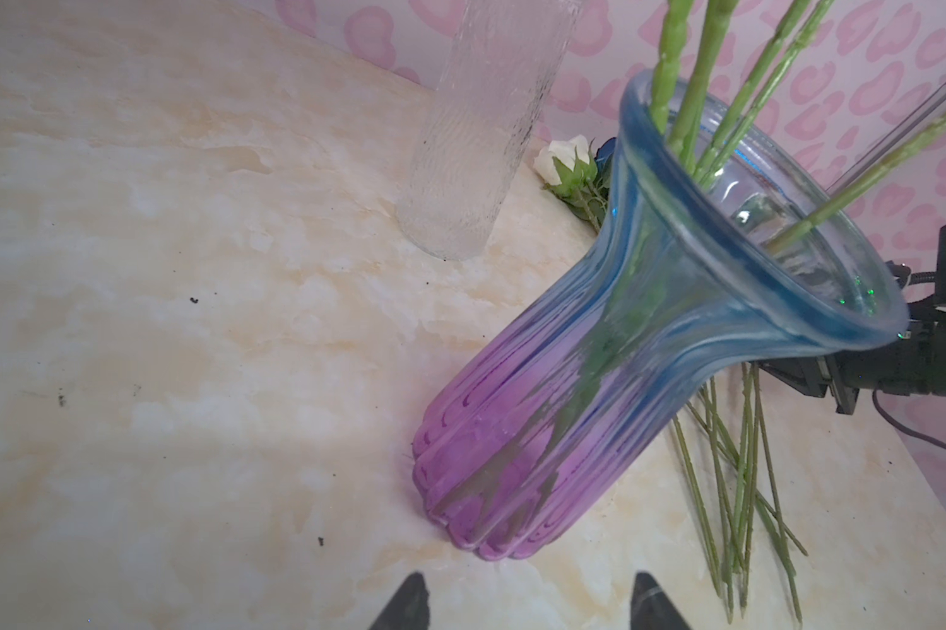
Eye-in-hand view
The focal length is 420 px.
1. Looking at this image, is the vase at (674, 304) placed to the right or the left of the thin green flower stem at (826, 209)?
Left
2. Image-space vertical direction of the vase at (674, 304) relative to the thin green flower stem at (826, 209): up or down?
Down
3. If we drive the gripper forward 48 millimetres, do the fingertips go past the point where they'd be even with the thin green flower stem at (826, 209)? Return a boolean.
False
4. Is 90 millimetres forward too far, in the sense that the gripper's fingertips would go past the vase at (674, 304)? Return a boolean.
True
